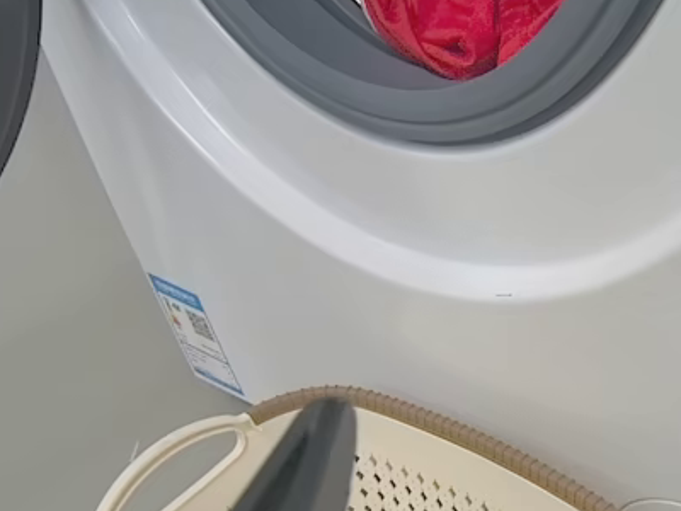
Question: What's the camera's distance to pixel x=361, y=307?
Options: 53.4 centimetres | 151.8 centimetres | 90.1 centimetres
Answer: 53.4 centimetres

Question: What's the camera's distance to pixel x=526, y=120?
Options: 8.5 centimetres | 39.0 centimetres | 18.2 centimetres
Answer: 39.0 centimetres

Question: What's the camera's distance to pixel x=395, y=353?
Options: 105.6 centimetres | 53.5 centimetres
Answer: 53.5 centimetres

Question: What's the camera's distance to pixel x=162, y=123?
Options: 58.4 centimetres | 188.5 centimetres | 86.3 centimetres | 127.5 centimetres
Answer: 58.4 centimetres

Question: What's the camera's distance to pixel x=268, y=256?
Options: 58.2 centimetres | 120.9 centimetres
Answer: 58.2 centimetres

